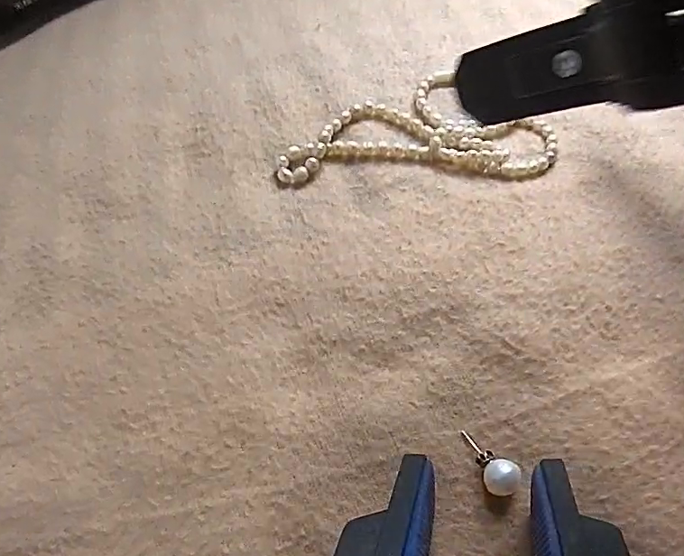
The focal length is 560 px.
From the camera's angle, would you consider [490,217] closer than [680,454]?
No

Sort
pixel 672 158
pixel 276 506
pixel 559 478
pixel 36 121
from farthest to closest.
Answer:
pixel 36 121 > pixel 672 158 > pixel 276 506 > pixel 559 478

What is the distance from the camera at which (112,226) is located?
0.17 metres

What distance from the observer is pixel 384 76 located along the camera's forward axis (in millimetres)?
199

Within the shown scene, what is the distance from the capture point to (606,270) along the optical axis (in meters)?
0.15

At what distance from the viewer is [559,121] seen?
187mm

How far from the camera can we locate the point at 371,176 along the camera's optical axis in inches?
6.81

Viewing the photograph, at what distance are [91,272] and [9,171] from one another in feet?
0.23

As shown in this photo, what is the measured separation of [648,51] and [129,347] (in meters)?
0.14

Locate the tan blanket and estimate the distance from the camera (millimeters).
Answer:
(114,351), 146 millimeters

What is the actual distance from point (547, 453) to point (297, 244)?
0.09m

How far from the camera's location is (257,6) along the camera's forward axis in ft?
0.75

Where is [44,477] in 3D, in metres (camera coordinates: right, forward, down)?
(-0.083, 0.128, 0.049)

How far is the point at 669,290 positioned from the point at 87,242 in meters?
0.18

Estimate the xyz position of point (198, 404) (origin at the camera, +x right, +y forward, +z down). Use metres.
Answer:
(-0.038, 0.137, 0.031)

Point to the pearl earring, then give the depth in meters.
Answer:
[500, 476], 0.118 meters

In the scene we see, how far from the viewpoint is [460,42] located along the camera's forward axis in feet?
0.69

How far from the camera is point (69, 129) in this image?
195mm

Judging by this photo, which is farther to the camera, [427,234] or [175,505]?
[427,234]
